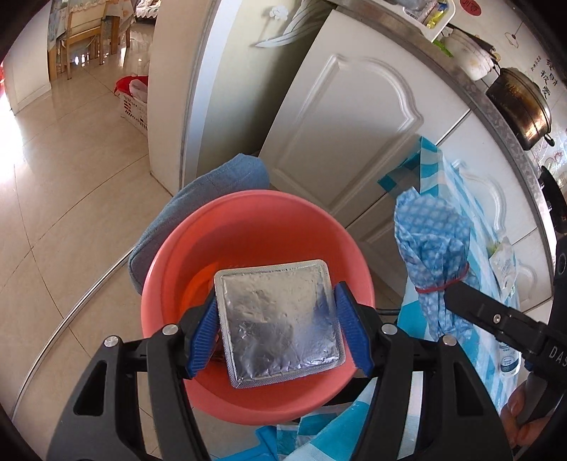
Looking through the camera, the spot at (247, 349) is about 9.4 cm away.
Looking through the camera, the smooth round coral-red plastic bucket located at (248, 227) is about 25.7 cm away.
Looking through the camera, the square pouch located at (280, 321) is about 10.4 cm away.
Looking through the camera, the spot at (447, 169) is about 33.6 cm away.
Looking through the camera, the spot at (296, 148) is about 64.4 cm away.
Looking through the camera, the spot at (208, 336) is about 8.6 cm away.
